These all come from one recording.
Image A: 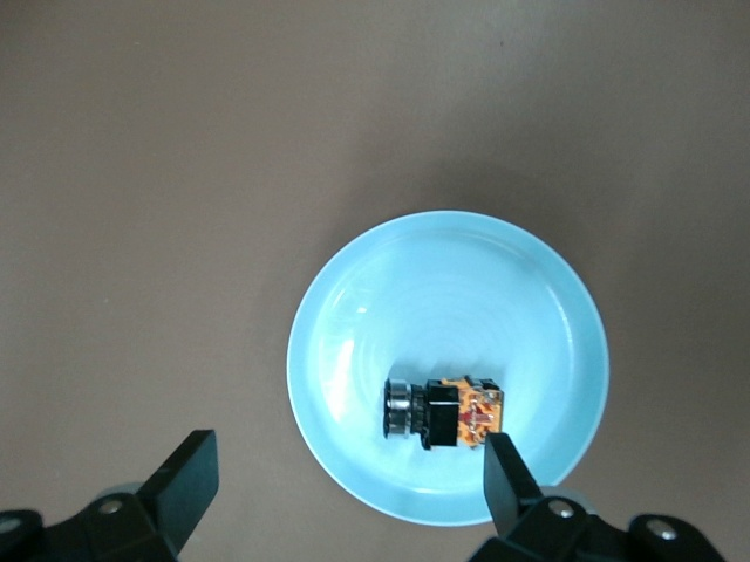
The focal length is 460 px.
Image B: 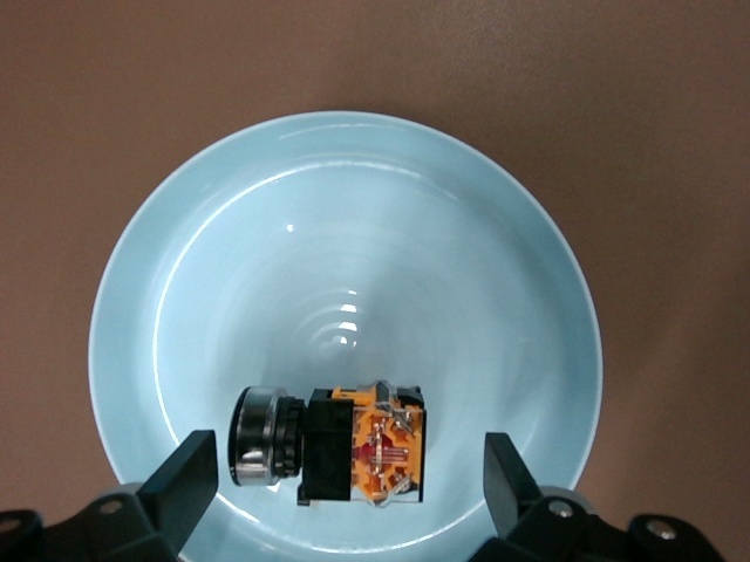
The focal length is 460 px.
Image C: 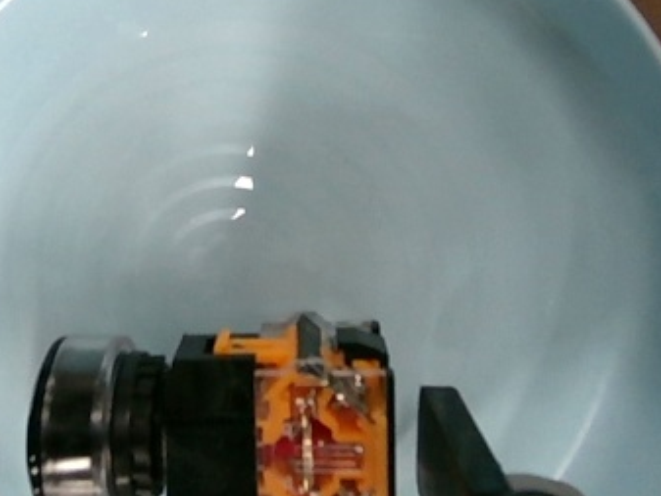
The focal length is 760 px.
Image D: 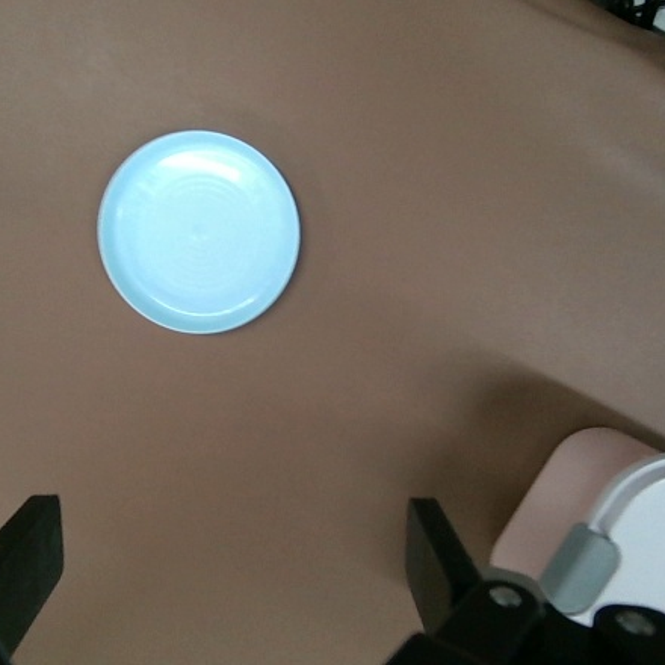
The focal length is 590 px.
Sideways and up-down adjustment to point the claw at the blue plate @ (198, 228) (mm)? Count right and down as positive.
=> [-58, -103]
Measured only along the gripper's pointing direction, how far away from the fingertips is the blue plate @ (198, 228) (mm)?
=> 397
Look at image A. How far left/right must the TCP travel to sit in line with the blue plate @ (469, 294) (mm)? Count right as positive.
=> 65
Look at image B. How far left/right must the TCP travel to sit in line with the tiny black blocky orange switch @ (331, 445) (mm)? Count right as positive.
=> -6
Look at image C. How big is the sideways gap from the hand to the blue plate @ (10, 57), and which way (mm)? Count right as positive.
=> -40
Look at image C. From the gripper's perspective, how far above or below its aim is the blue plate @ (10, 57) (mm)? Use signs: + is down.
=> -80
